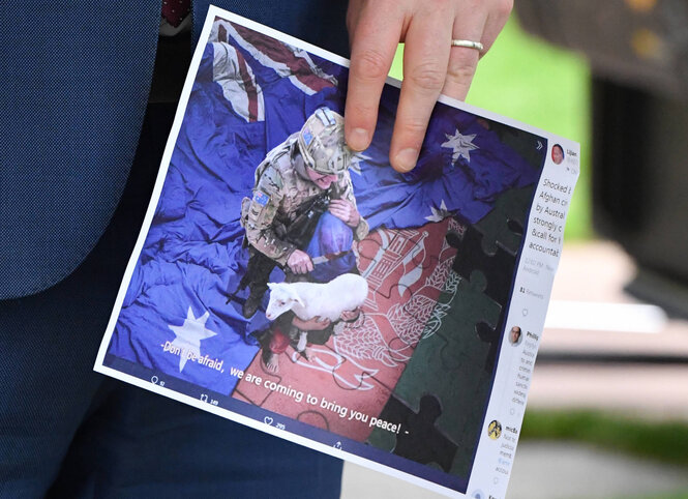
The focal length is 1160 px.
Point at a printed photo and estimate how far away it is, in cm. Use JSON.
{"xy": [329, 261], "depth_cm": 64.0}
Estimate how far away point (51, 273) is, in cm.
61.1
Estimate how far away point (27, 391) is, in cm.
63.7
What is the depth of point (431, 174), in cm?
65.4
